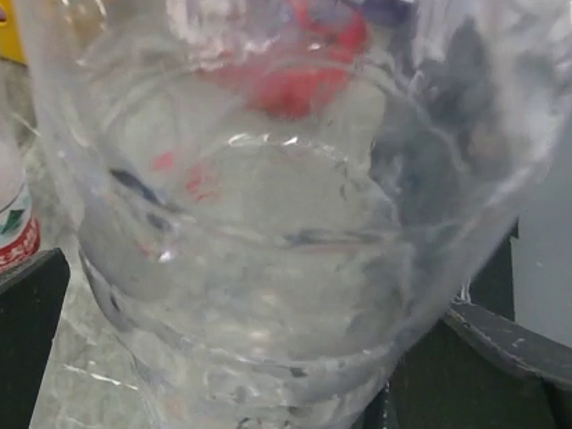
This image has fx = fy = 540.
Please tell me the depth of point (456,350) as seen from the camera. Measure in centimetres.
Somewhere near 10.3 centimetres.
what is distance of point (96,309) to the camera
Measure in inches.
16.1 inches from the camera.
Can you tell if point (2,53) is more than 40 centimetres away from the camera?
Yes
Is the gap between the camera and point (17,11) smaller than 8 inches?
No
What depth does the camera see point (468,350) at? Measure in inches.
That's 3.8 inches.
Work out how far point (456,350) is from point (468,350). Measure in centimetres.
0.6 centimetres
